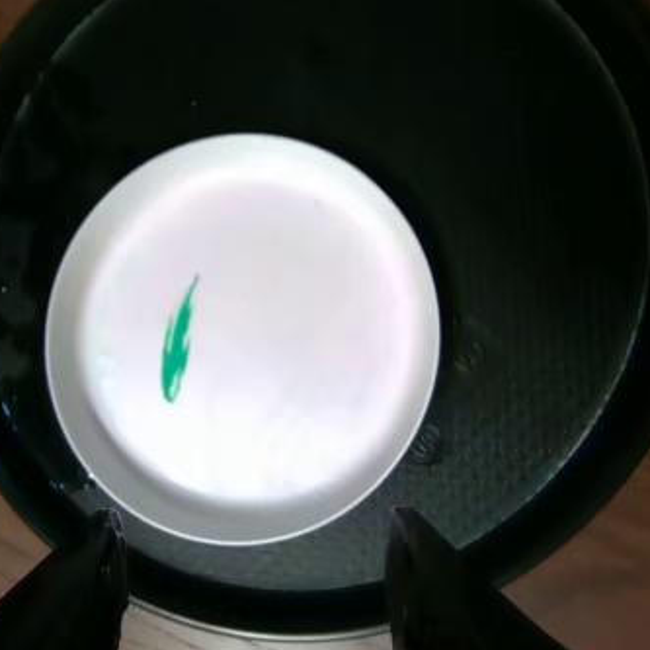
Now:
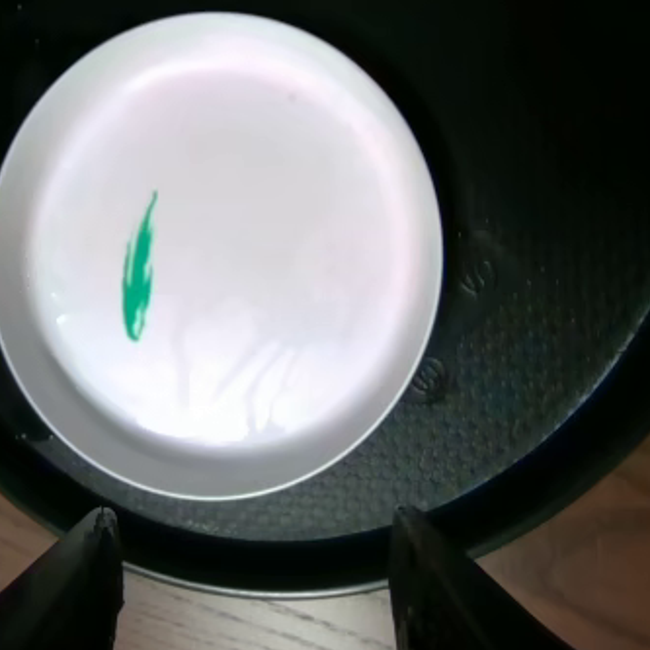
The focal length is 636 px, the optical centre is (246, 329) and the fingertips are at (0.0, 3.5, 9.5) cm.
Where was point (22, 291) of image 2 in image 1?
[73, 354]
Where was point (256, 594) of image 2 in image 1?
[264, 637]
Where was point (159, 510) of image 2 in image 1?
[181, 558]
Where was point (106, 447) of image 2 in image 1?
[138, 495]
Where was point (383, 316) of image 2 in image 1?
[388, 388]
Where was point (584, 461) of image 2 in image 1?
[562, 517]
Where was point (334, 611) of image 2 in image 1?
out of view
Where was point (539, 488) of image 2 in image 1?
[524, 542]
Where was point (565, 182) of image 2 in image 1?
[541, 281]
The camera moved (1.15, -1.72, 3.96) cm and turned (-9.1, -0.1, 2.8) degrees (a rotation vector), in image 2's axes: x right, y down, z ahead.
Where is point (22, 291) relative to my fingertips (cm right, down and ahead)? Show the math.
Same point in image 1: (73, 354)
Lens distortion: small
Corrected for the turn = (73, 354) rotated by (9.1, 0.1, -2.8) degrees = (72, 261)
Shift in x = 72 - 22 = 50 px
Pixels from centre = 72 - 246 = -174 px
Depth = (focal length · move right - pixels from centre · move ahead) / shift = (636 · 1.15 - (-174) · 3.96) / 50 = (731.4 - (-689.04)) / 50 = 1420.44 / 50 = 28.4 cm
Right of the camera = (x - centre x) · depth / focal length = (22 - 246) · 28.4 / 636 = -10.0 cm
Down from the camera = (y - centre y) · depth / focal length = (291 - 329) · 28.4 / 636 = -1.7 cm
Offset = (right, down, depth) - fingertips = (-10.0, -1.7, 28.4) - (0.0, 3.5, 9.5) = (-10.0, -5.2, 18.9) cm
Would closing now pinch that exact spot? no
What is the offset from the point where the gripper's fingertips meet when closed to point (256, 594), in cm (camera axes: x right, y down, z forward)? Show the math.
Same point in image 1: (264, 637)
Lens distortion: small
Corrected for the turn = (264, 637) rotated by (9.1, 0.1, -2.8) degrees = (276, 519)
Shift in y = 519 - 594 = -75 px
Pixels from centre = 519 - 329 = 190 px
Depth = (focal length · move down - pixels from centre · move ahead) / shift = (636 · (-1.72) - 190 · 3.96) / (-75) = (-1093.92 - 752.4) / (-75) = -1846.32 / (-75) = 24.6 cm
Right of the camera = (x - centre x) · depth / focal length = (256 - 246) · 24.6 / 636 = 0.4 cm
Down from the camera = (y - centre y) · depth / focal length = (594 - 329) · 24.6 / 636 = 10.2 cm
Offset = (right, down, depth) - fingertips = (0.4, 10.2, 24.6) - (0.0, 3.5, 9.5) = (0.4, 6.7, 15.1) cm
Would closing now pinch that exact spot? no
